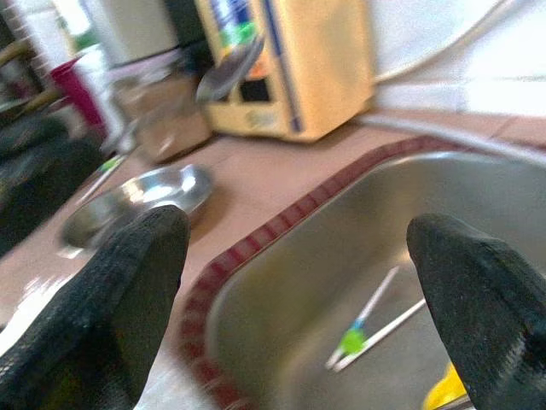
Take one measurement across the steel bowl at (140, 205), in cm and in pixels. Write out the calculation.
Real span: about 15.8 cm
Edges: (63, 226), (211, 186)
Span in pixels = sqrt((211 - 63)^2 + (226 - 186)^2) = 153 px
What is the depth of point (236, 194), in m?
0.378
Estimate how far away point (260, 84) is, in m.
0.402
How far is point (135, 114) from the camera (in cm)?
47.5
